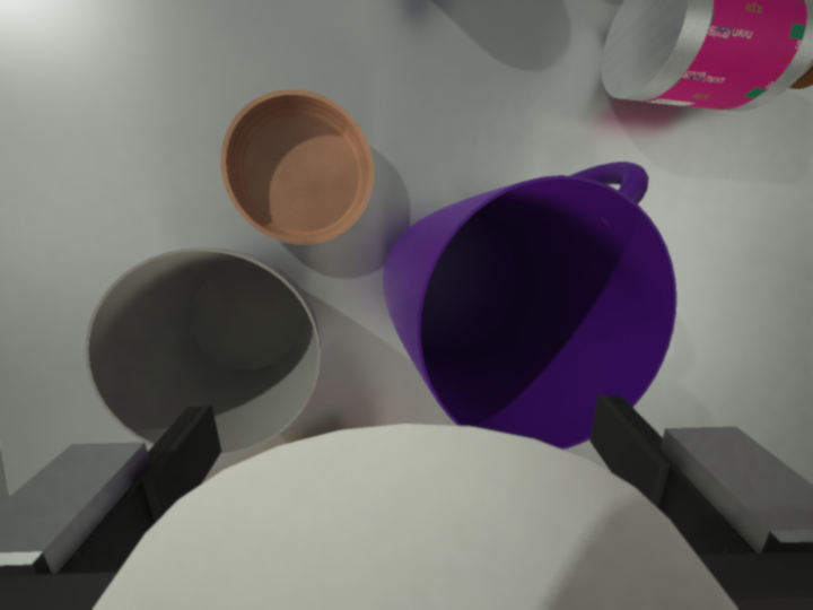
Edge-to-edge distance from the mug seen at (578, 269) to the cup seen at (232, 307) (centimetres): 3.5cm
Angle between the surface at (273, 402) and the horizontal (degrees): 82 deg
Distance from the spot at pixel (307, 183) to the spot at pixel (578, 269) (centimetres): 15.6cm
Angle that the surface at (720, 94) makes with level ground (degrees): 70 deg
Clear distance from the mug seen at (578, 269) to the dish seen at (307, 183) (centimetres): 2.5cm
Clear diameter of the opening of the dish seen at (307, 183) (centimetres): 7.4cm
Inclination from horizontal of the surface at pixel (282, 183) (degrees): 0 deg
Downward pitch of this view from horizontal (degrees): 75 deg
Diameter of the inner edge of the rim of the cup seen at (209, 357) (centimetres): 8.7cm
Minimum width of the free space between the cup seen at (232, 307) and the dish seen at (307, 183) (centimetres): 1.4cm
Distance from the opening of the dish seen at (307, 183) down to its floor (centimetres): 1.7cm
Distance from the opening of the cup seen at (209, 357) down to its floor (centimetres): 7.5cm
